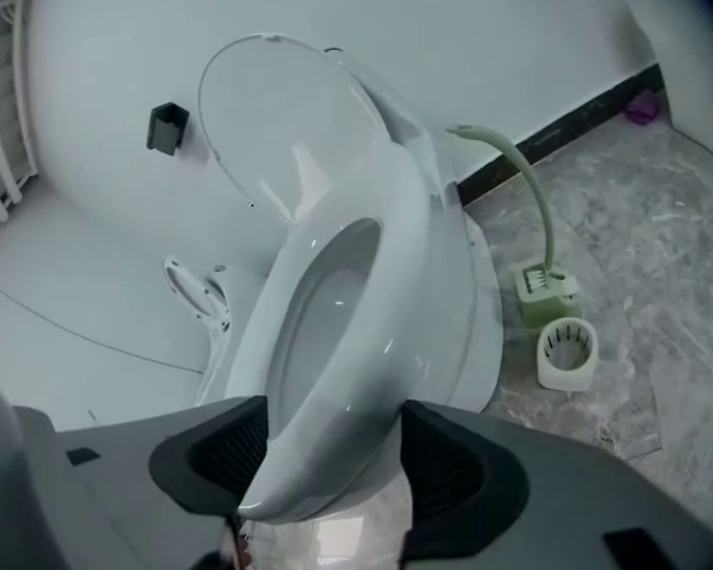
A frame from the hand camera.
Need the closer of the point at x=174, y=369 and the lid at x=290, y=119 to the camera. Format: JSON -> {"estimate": "lid at x=290, y=119"}
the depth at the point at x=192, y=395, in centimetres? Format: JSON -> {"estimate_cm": 100.4}
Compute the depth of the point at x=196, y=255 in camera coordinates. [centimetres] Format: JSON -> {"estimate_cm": 111.5}
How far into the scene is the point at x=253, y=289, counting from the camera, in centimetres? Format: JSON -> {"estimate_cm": 80.4}
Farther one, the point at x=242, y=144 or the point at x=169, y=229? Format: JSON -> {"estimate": "point at x=169, y=229"}
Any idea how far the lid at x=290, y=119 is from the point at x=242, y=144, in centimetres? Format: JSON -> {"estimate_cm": 14.1}
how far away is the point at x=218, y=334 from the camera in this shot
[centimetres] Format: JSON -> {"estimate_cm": 90.4}
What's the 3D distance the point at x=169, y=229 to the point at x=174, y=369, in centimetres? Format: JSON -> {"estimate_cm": 89.2}
